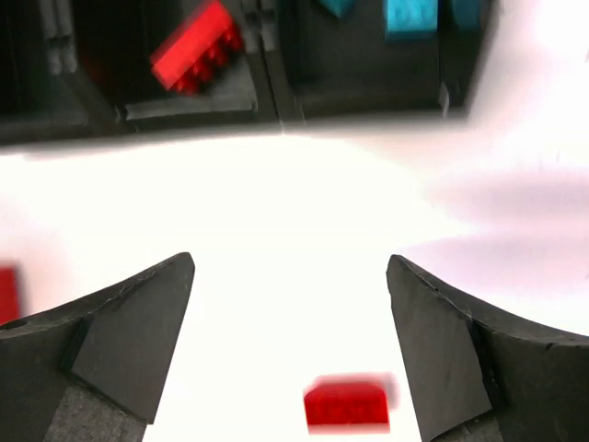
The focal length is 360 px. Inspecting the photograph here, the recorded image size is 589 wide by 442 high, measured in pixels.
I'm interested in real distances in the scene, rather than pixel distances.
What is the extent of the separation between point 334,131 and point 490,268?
15.5cm

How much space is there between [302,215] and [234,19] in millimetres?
145

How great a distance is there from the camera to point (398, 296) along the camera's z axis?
5.22 inches

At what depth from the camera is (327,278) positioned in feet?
0.939

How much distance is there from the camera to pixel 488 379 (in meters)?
0.068

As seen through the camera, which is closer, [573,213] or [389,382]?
[573,213]

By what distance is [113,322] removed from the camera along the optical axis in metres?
0.088

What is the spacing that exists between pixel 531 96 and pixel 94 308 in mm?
287

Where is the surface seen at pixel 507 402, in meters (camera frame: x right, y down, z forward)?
(0.036, 0.032, 0.063)

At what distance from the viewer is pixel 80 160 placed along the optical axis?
304 mm

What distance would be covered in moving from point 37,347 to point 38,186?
1.029 feet

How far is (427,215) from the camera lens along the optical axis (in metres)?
0.270

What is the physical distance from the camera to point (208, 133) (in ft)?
0.935

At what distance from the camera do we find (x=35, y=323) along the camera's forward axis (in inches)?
2.98

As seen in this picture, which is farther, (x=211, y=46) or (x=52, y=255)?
(x=52, y=255)

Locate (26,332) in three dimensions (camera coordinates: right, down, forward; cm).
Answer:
(-5.2, 2.2, 6.8)

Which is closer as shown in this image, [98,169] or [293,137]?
[293,137]
